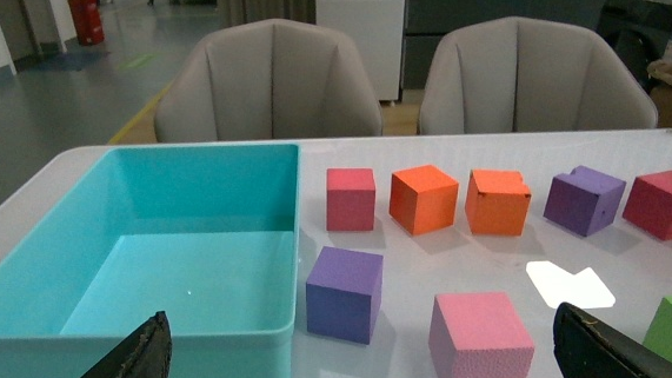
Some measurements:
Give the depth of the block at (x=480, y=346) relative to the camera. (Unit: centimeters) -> 34 cm
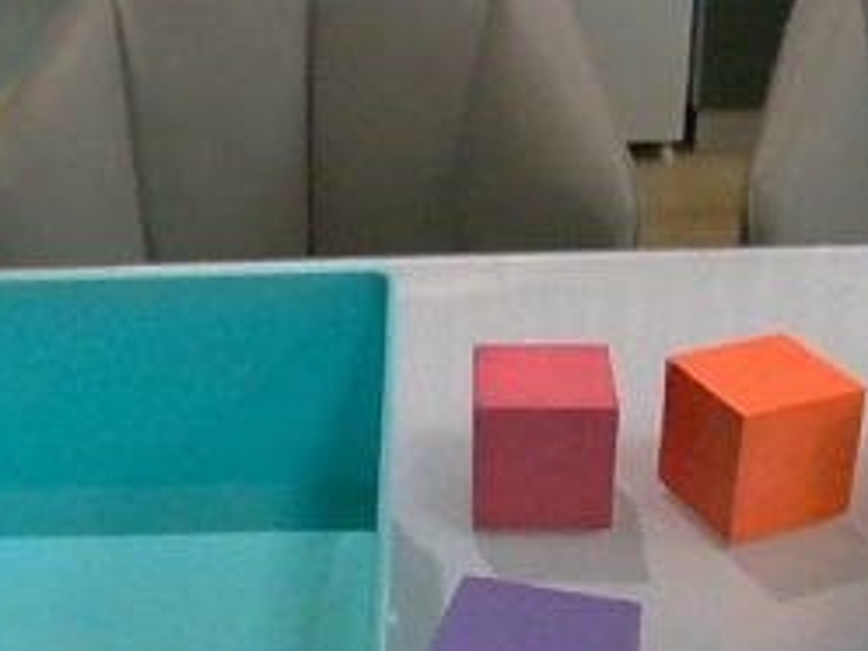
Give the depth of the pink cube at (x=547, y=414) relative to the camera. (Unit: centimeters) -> 56 cm
